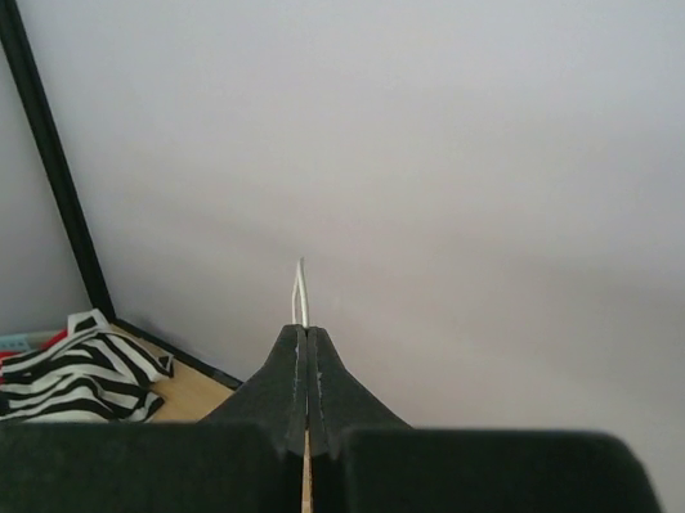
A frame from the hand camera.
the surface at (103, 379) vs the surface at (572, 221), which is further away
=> The surface at (103, 379).
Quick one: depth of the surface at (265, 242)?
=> 0.682 meters.
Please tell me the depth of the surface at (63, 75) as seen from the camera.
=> 0.754 meters.
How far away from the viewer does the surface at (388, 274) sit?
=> 0.597 meters.
